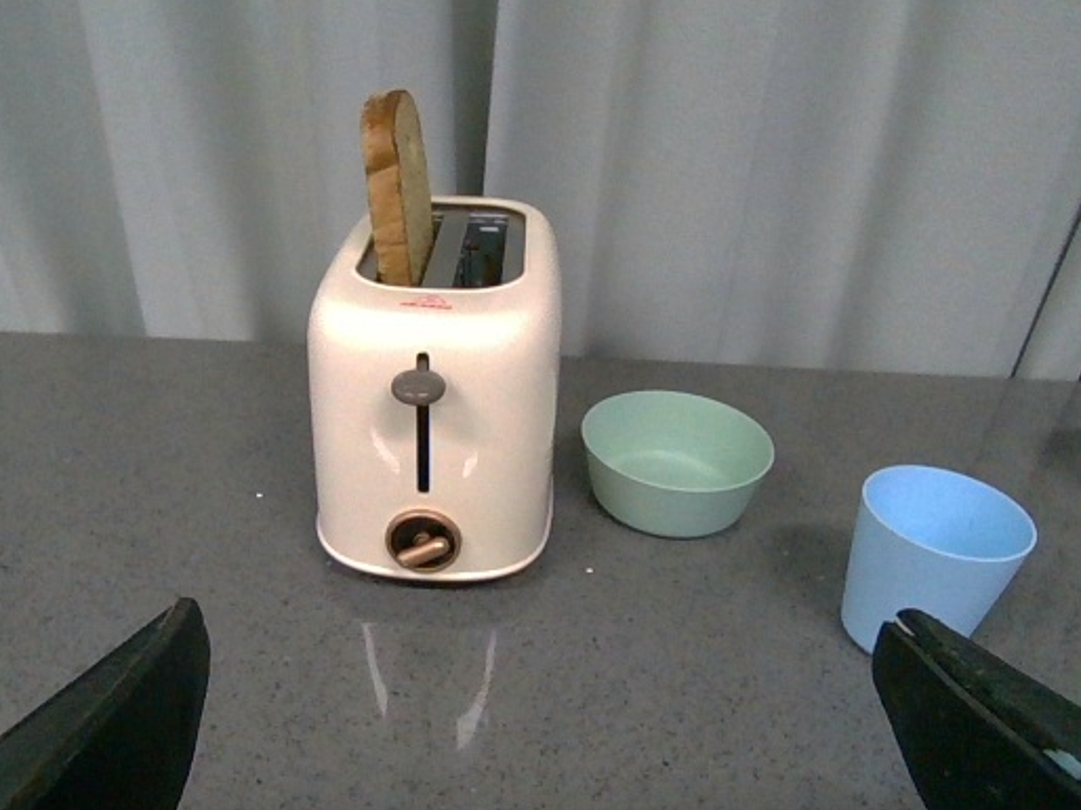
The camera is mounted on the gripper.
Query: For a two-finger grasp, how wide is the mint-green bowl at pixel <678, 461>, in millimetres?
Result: roughly 114 millimetres
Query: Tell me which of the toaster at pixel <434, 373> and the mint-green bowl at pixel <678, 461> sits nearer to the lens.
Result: the toaster
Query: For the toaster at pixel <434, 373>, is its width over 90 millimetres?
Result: yep
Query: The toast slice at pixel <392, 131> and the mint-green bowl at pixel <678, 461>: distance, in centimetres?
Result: roughly 29.8 centimetres
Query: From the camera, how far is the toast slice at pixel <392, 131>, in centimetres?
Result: roughly 42.3 centimetres
